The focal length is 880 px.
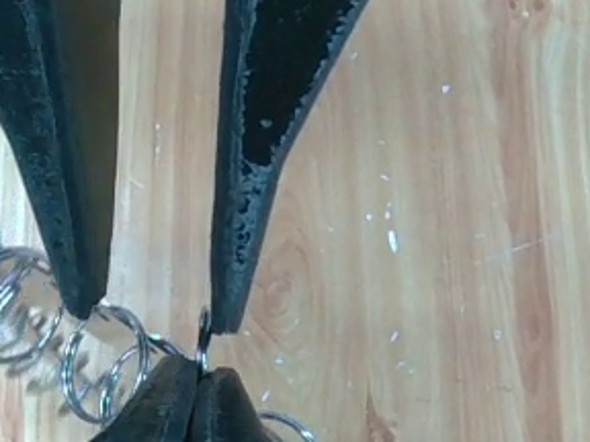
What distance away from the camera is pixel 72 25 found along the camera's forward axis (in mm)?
112

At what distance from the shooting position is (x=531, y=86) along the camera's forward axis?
377mm

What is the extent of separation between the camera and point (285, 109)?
0.11 m

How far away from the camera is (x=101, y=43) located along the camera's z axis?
12.9 centimetres

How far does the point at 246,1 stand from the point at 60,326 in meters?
0.25

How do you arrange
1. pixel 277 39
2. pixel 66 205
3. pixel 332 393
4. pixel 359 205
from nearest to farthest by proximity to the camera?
1. pixel 277 39
2. pixel 66 205
3. pixel 332 393
4. pixel 359 205

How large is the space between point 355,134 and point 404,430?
12.0cm

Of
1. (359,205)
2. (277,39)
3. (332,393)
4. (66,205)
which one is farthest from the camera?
(359,205)

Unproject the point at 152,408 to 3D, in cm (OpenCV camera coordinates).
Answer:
(-2.0, 2.6, 11.8)

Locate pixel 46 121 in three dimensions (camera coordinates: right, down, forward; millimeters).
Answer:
(-32, -13, 113)

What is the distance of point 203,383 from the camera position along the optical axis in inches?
5.24

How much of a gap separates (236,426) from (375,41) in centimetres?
28.7

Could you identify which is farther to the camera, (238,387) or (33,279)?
(33,279)

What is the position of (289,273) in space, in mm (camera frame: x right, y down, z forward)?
(-3, 21, 342)

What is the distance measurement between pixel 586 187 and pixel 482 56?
6.9 cm

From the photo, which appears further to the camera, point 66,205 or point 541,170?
point 541,170

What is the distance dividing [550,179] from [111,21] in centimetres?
26.4

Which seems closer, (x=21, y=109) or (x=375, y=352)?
(x=21, y=109)

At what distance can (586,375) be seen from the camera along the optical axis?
34.2cm

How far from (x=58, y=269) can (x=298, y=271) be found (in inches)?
8.31

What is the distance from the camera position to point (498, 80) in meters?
0.38

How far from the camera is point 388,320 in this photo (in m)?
0.34

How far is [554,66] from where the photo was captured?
38.1cm
